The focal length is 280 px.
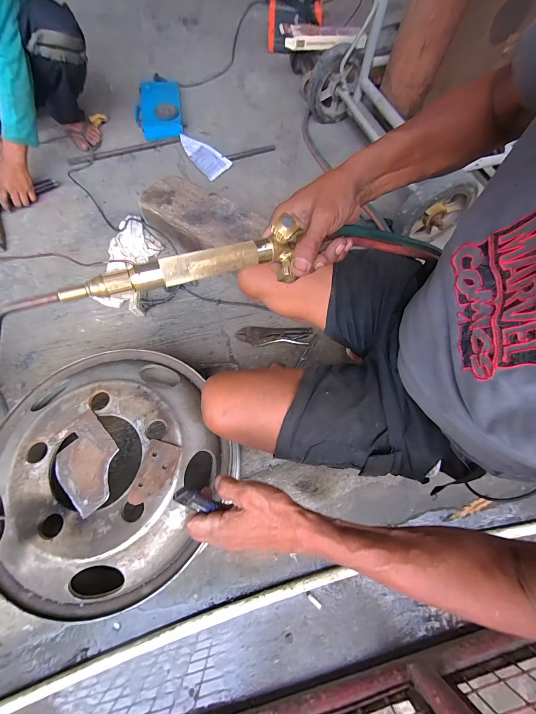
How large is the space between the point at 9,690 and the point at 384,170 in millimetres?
1041

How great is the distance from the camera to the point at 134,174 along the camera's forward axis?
3.576ft

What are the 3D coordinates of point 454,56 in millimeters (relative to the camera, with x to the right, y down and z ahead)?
(517, -835, 786)

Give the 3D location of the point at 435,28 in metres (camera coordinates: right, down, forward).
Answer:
(0.511, -1.000, 0.861)

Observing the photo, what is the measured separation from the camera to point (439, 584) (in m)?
0.27

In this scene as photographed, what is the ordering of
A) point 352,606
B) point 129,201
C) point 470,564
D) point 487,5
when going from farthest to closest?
point 129,201 → point 487,5 → point 352,606 → point 470,564

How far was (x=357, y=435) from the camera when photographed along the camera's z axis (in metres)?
0.41

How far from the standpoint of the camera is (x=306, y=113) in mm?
1280

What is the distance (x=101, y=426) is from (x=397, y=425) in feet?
1.59

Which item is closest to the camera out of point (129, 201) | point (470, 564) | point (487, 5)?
point (470, 564)

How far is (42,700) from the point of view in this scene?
508 millimetres

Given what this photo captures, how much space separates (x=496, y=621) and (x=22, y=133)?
4.874 ft

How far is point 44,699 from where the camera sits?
0.51 metres

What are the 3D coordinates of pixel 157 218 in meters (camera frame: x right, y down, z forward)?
(-0.324, -0.405, 0.828)

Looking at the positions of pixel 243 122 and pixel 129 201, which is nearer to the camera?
pixel 129 201

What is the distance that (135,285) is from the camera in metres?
0.28

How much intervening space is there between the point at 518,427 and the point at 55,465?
2.005 feet

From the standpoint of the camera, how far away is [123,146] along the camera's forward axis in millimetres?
1141

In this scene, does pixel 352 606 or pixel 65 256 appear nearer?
pixel 352 606

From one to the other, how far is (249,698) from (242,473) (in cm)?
38.6

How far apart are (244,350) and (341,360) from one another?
27.6cm

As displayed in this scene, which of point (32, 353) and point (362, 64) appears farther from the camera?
point (362, 64)

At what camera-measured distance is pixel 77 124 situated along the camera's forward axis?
3.682 feet
